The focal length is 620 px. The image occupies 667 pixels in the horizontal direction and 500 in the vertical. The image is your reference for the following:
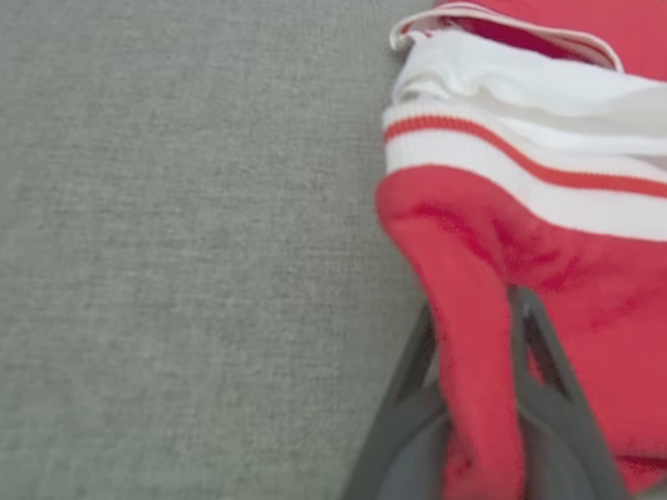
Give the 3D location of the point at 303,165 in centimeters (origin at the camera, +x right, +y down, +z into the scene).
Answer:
(-0.7, -2.1, 16.2)

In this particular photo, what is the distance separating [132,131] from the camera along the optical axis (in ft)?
0.567

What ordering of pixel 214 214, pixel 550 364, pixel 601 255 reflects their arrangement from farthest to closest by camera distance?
pixel 214 214 > pixel 601 255 > pixel 550 364

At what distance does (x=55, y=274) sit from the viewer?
14.3cm

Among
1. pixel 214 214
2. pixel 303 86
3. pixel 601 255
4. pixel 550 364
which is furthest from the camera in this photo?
pixel 303 86

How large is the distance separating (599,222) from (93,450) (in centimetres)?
10.3

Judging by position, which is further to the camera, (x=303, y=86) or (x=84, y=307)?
(x=303, y=86)

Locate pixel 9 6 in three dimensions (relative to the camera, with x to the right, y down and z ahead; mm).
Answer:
(-97, -75, 219)

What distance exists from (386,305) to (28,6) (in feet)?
0.530

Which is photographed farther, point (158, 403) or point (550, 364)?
point (158, 403)

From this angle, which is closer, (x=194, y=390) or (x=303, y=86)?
(x=194, y=390)

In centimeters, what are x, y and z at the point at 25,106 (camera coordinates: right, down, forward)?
(-7.6, -3.7, 18.1)

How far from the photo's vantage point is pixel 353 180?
158mm

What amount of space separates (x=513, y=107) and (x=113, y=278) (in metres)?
0.096

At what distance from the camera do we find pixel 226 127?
6.82 inches

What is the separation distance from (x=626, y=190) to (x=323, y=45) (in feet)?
0.369

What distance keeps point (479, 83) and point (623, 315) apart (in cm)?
6.7

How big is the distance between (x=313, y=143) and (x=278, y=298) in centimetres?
5.0

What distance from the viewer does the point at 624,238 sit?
0.394ft

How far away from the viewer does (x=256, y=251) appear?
14.4cm

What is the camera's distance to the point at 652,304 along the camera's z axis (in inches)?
4.72

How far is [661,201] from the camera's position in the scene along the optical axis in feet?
0.419

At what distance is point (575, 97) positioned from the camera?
5.63 inches
